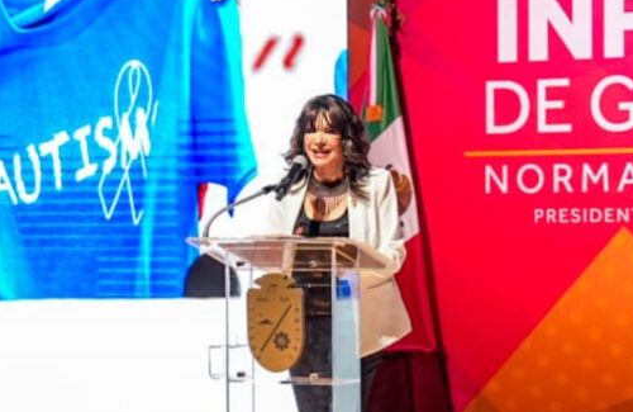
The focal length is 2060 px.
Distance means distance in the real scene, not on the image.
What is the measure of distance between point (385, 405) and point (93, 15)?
2.24m

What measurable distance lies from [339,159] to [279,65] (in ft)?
11.4

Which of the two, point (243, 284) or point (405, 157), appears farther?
point (405, 157)

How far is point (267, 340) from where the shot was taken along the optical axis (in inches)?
212

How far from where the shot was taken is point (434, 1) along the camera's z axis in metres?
8.89

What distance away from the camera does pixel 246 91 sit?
29.8 ft

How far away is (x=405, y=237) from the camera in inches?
348

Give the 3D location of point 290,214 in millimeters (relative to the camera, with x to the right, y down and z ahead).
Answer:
(-72, 24, 5687)

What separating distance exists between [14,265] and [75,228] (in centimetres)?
35

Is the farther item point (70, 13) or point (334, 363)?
point (70, 13)

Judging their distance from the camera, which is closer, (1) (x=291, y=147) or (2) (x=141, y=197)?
(1) (x=291, y=147)

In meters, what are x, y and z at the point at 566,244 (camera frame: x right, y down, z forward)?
(1.05, 0.16, 8.71)

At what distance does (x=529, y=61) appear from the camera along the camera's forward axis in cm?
874

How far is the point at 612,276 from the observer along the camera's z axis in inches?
340

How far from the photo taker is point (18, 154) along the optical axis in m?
9.43

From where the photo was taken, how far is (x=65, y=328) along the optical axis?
9.35 m

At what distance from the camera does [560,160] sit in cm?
871

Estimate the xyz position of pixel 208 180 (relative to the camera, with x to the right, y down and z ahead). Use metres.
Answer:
(-0.48, -0.11, 9.11)

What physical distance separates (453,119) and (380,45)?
0.45m

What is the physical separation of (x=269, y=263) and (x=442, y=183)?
365cm

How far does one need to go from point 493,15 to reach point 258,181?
1.24 m
